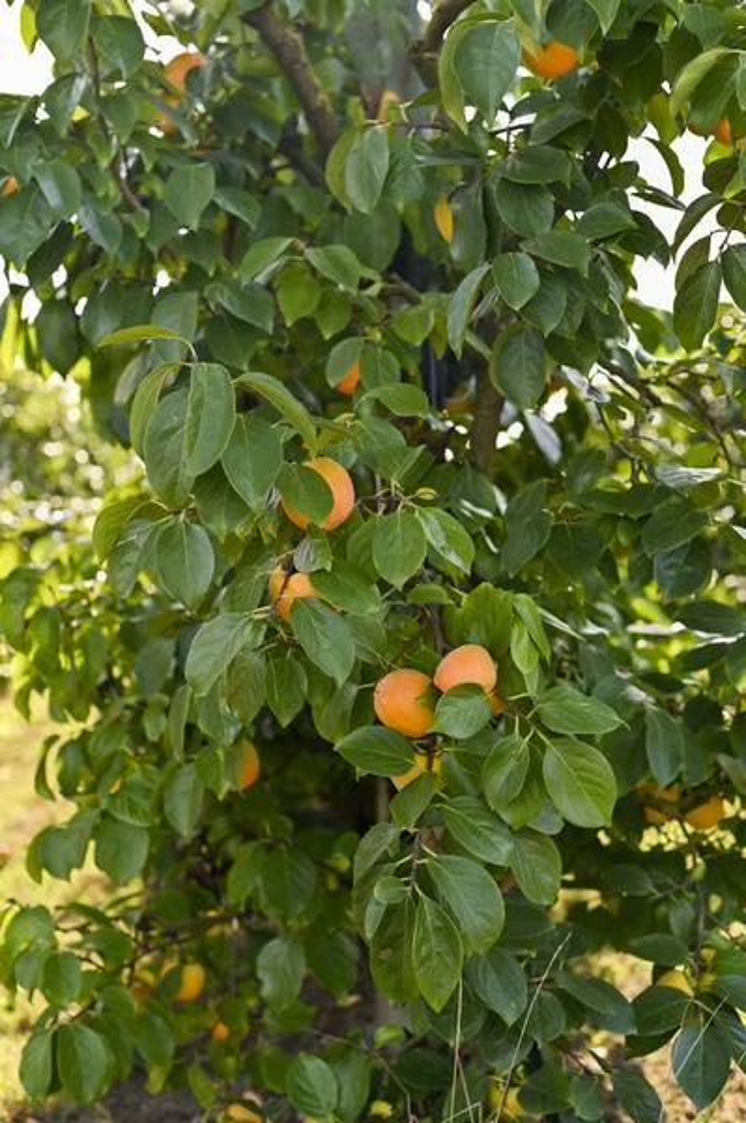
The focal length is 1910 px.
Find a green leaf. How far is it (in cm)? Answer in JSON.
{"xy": [169, 450], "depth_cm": 182.4}
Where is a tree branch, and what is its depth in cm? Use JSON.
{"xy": [485, 423], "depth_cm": 248.6}
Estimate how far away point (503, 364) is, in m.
2.14
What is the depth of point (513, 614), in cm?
199.2
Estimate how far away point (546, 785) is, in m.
1.91
